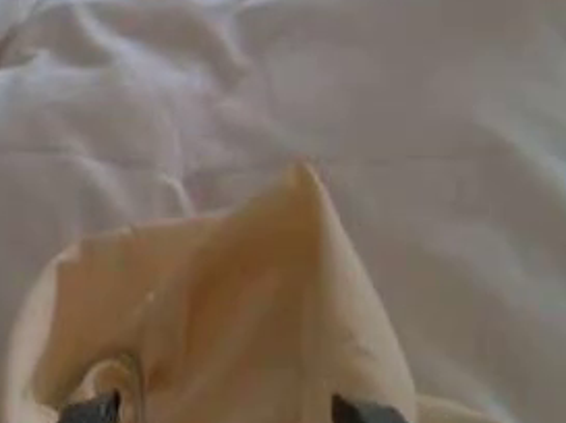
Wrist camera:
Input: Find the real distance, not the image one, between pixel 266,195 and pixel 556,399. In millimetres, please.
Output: Going straight from pixel 266,195 to pixel 556,399 covers 156 millimetres.
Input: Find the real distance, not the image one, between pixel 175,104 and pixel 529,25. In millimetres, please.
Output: Going straight from pixel 175,104 to pixel 529,25 covers 274 millimetres.
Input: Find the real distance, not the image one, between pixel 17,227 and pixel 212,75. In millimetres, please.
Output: Going straight from pixel 17,227 to pixel 212,75 covers 189 millimetres.
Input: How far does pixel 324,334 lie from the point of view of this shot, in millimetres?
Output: The camera's distance to pixel 324,334 comes out to 308 millimetres.
